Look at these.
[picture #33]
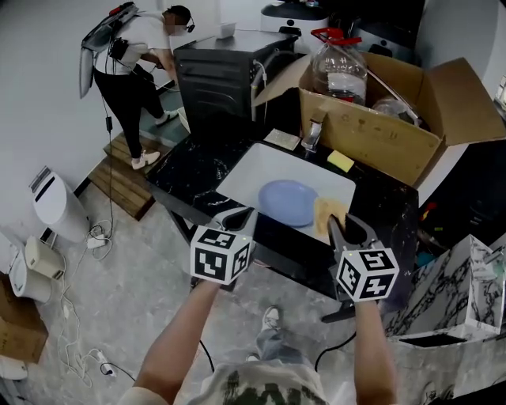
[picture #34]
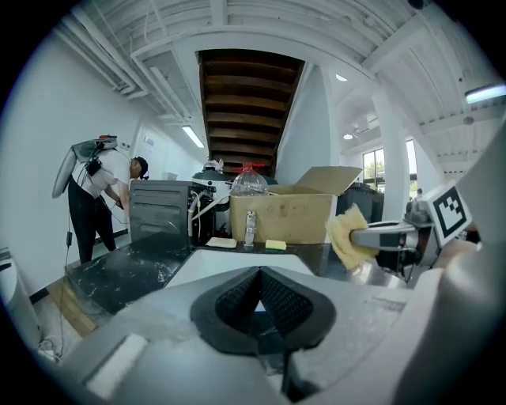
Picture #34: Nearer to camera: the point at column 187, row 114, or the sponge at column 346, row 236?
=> the sponge at column 346, row 236
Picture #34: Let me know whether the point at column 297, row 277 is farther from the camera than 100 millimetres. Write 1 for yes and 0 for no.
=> 0
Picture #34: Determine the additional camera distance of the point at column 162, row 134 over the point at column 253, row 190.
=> 1475 millimetres
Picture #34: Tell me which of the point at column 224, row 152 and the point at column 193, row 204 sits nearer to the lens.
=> the point at column 193, row 204
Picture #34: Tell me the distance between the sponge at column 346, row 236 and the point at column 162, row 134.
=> 3562 millimetres
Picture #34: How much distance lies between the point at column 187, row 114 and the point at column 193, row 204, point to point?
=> 2494 millimetres
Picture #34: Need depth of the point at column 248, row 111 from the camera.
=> 1523 millimetres
